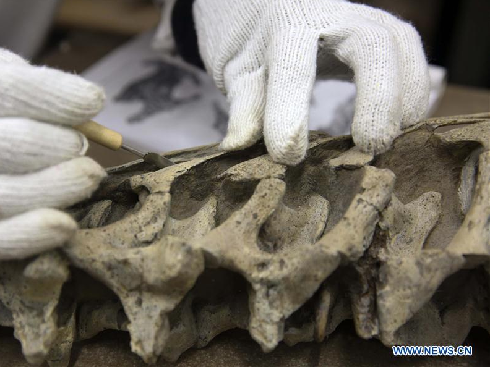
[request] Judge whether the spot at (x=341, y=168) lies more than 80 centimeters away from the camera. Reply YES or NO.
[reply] NO
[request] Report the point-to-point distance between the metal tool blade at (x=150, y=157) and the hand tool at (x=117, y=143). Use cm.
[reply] 2.9
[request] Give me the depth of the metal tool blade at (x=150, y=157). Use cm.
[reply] 45.6
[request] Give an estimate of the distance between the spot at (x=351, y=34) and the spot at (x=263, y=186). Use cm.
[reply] 11.2
